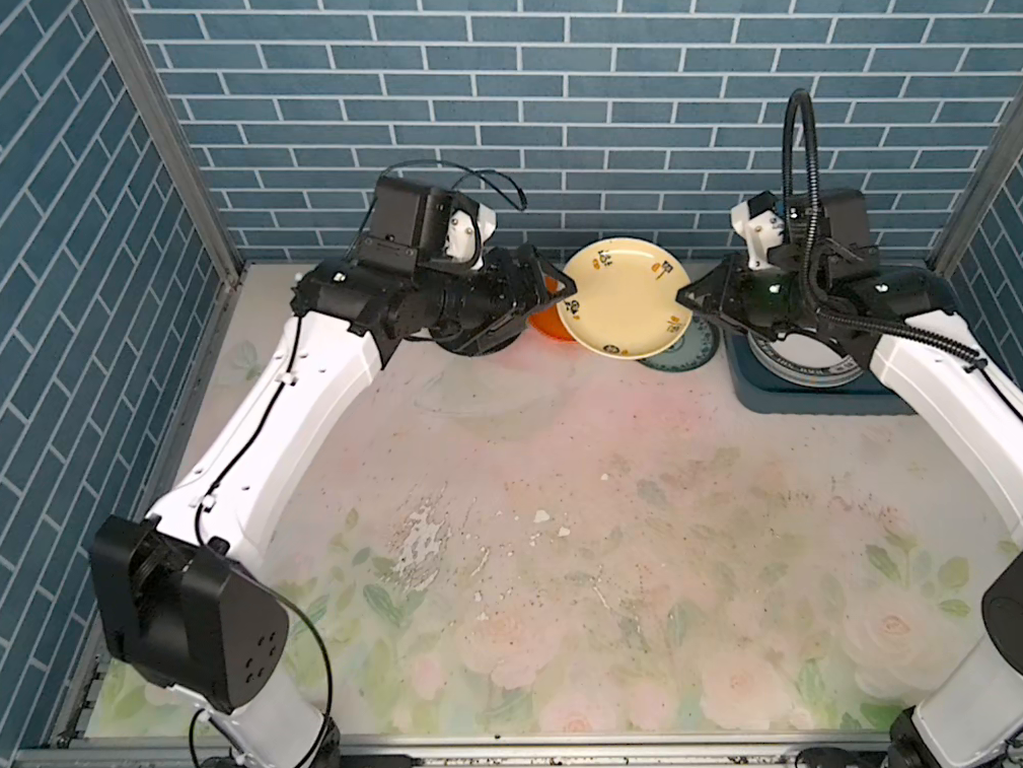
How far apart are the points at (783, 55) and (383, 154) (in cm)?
58.6
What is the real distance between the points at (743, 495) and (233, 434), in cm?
68.9
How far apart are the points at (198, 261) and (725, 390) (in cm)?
85.7
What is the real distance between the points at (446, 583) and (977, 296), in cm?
93.6
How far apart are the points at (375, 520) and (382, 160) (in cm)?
53.1
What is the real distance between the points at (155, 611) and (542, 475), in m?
0.580
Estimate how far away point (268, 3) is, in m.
0.947
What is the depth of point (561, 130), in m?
1.093
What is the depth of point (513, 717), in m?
0.805
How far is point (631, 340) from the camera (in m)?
0.811
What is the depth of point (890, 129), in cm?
109.1
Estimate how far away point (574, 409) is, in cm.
107.2
